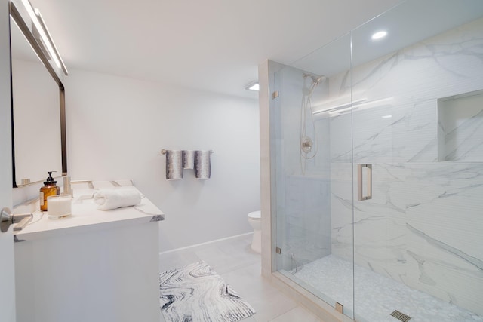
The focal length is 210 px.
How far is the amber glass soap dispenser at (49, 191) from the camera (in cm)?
129.8
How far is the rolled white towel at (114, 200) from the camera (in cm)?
130.2
